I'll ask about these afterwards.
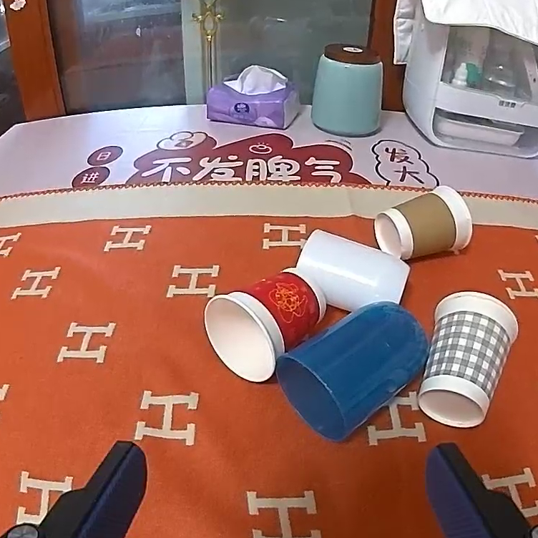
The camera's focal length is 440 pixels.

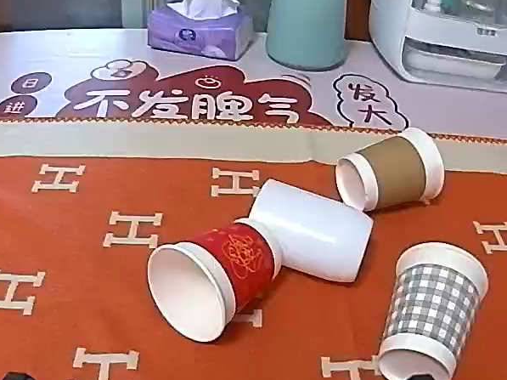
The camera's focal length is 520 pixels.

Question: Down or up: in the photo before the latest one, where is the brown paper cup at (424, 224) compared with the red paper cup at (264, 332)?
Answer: up

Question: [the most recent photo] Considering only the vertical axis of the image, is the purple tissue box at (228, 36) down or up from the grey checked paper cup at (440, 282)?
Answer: up

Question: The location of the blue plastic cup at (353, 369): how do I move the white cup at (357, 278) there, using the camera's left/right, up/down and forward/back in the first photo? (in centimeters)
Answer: 1.4 cm left, 7.0 cm down and 7.0 cm back

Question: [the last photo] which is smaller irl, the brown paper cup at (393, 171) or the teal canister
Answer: the brown paper cup

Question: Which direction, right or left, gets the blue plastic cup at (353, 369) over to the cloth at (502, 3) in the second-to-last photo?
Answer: right

